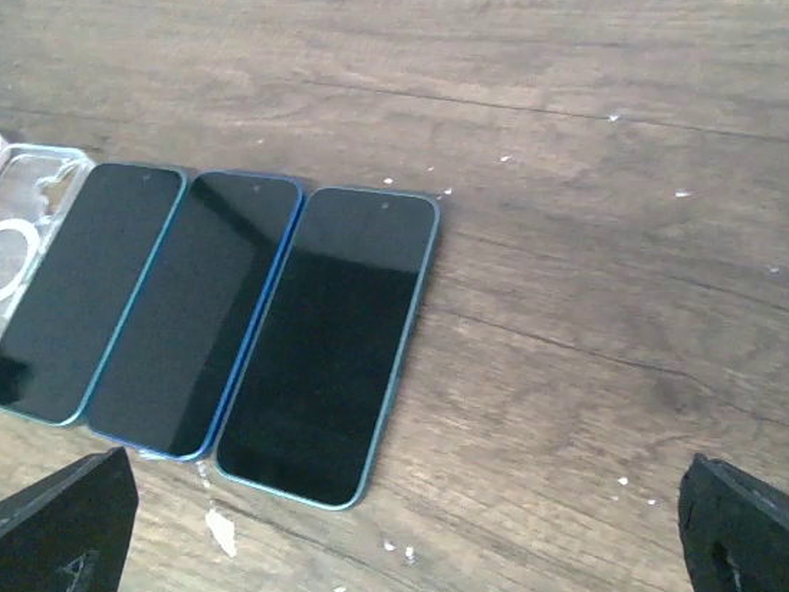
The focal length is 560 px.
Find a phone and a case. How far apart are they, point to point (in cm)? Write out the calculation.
Phone: pixel (311, 403), depth ≈ 24.2 cm
Case: pixel (0, 244), depth ≈ 33.1 cm
Difference in the image plane ≈ 21.5 cm
Depth difference = 33.1 − 24.2 = 8.9 cm
Distance = √(difference in the image plane² + depth difference²) = √(21.5² + 8.9²) = 23.3 cm
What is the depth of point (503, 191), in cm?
27.6
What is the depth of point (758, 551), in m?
0.074
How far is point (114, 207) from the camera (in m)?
0.314
